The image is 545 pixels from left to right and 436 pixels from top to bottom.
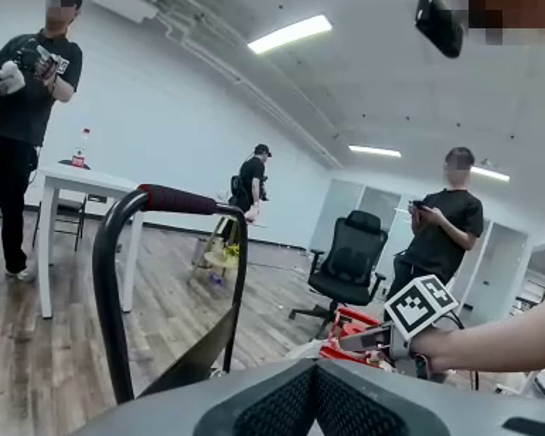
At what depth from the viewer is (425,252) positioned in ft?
3.63

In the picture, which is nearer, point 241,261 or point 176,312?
point 241,261

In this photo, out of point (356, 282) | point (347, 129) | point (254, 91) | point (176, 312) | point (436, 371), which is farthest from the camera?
point (347, 129)

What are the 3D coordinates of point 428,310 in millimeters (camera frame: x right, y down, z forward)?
(207, 120, 220)

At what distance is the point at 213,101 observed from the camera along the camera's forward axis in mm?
3552

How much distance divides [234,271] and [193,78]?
10.117 feet

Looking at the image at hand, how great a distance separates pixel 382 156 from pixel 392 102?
178.8 centimetres

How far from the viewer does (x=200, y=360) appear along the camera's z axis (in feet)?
1.41

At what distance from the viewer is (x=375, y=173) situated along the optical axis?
517.1 cm

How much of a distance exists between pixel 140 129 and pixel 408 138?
5166mm

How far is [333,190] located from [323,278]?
4572mm

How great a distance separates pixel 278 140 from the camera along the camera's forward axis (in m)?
4.70

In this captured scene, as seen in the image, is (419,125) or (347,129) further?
(347,129)

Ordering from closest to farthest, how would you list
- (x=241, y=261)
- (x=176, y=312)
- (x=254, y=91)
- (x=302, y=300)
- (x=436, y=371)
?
1. (x=436, y=371)
2. (x=241, y=261)
3. (x=176, y=312)
4. (x=302, y=300)
5. (x=254, y=91)

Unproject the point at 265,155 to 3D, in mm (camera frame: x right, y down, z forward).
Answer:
(-103, -839, 2872)

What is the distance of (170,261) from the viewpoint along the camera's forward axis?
2.27 metres

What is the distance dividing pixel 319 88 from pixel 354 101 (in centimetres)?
76.7

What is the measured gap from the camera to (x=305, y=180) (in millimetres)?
5538

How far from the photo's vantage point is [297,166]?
17.256ft

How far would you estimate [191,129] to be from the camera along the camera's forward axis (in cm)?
345.9

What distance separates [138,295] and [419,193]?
5399 mm

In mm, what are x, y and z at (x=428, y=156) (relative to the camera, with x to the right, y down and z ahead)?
(3650, -1639, 4331)
